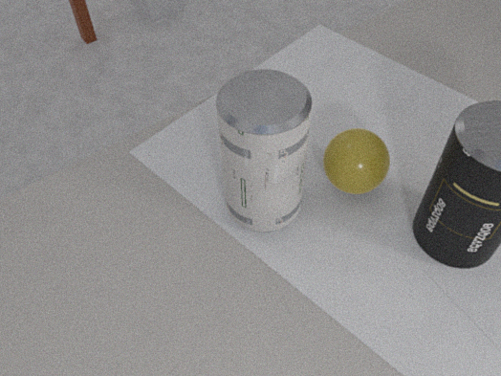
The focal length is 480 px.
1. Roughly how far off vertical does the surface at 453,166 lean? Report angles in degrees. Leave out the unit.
0
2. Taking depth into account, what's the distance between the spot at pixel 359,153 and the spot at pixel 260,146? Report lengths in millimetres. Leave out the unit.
105
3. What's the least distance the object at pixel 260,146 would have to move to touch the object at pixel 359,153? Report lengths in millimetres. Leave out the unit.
22
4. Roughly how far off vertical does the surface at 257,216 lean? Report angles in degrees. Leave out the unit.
0
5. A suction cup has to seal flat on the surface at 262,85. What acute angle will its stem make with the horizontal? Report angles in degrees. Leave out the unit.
90
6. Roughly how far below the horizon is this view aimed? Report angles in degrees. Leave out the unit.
51
